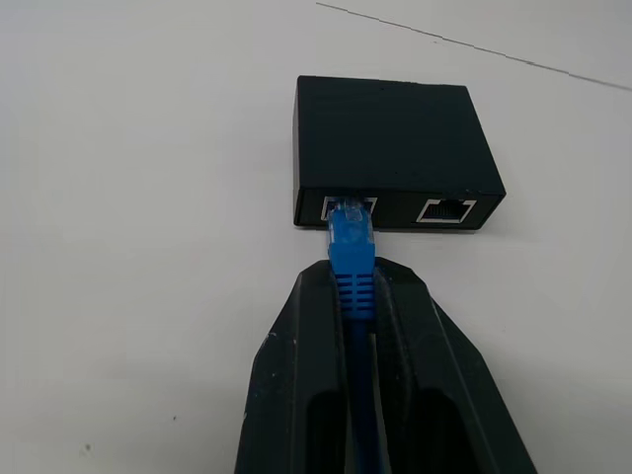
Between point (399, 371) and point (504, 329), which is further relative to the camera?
point (504, 329)

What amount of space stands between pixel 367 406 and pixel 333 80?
96 mm

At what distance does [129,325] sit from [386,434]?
66 millimetres

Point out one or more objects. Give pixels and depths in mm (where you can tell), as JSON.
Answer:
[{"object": "blue Ethernet cable", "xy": [355, 259]}, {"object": "small black box", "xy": [392, 128], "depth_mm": 115}]

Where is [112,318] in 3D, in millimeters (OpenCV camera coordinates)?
(-50, 21, 97)

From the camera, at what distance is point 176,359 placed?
92mm

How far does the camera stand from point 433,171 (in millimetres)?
109

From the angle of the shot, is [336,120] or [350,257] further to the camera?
[336,120]

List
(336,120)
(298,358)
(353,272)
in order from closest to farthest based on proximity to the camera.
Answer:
(298,358) < (353,272) < (336,120)

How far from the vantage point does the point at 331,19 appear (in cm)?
19.3

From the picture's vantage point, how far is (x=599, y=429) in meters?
0.094

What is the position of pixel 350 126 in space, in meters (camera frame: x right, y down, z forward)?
(0.011, -0.032, 0.114)

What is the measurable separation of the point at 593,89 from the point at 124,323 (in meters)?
0.223

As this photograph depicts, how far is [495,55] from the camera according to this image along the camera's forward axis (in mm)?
193

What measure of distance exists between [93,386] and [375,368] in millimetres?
64

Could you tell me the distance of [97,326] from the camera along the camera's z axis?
0.314 ft

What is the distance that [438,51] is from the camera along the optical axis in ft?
0.618

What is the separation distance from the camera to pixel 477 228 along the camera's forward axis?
0.387 ft
